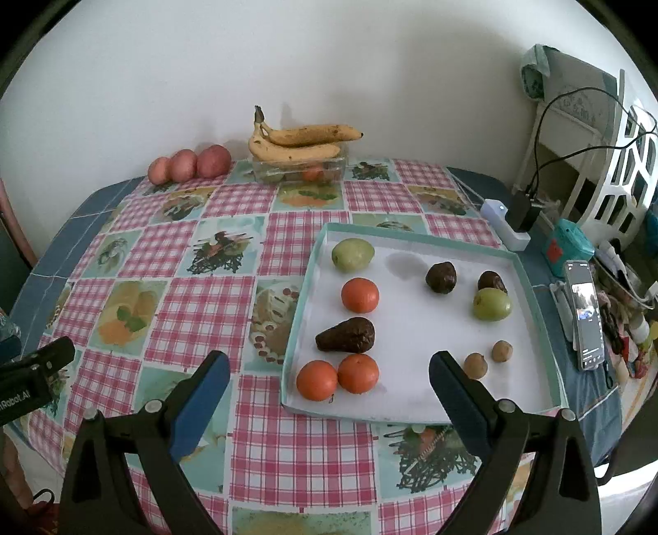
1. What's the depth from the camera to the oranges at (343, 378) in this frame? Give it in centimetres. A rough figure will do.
20 centimetres.
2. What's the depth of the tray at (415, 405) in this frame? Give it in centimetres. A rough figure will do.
21 centimetres.
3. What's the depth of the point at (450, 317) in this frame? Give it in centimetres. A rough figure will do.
27 centimetres.
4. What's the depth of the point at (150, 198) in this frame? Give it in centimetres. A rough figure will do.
44 centimetres.
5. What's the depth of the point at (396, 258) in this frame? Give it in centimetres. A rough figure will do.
33 centimetres.
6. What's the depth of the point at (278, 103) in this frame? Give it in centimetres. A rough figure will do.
45 centimetres.
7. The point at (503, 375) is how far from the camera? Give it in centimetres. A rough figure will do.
22 centimetres.
